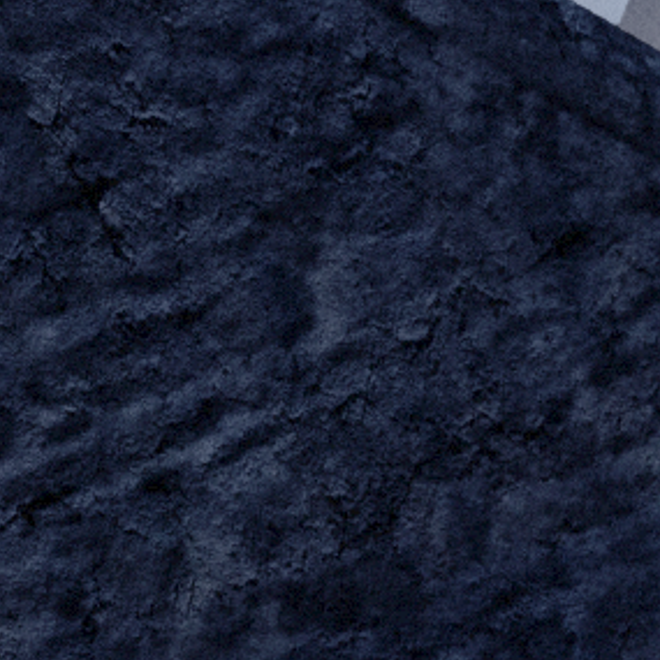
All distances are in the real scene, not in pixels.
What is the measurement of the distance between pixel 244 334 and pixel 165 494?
378 millimetres

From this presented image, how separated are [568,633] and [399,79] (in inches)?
53.0

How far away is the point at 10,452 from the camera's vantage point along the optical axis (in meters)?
1.46

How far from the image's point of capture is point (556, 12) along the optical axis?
6.10 ft

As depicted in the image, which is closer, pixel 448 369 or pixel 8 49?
pixel 8 49

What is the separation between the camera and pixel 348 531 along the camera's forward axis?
1692mm

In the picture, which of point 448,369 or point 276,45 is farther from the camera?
point 448,369

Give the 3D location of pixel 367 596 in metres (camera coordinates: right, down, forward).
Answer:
(0.07, 0.59, 1.71)

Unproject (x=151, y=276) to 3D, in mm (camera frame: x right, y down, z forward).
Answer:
(-383, -116, 1529)

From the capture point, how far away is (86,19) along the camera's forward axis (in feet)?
4.80

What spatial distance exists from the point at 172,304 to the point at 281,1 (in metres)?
0.71

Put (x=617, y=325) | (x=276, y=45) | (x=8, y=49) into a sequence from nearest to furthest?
(x=8, y=49), (x=276, y=45), (x=617, y=325)

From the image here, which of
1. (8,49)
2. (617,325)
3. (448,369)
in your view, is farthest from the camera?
(617,325)

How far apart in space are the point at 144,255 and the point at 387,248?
541mm

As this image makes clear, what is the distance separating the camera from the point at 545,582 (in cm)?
184

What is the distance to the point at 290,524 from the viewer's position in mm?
1652

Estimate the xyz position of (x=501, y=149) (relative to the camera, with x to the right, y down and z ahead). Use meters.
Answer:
(0.38, -0.42, 1.75)

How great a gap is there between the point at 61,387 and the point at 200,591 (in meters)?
0.53

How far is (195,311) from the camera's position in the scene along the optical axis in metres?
1.56

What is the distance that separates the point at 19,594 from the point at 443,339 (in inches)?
41.8

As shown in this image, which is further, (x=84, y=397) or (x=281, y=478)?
(x=281, y=478)

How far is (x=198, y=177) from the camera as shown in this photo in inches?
61.0

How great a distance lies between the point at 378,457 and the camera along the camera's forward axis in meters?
1.70
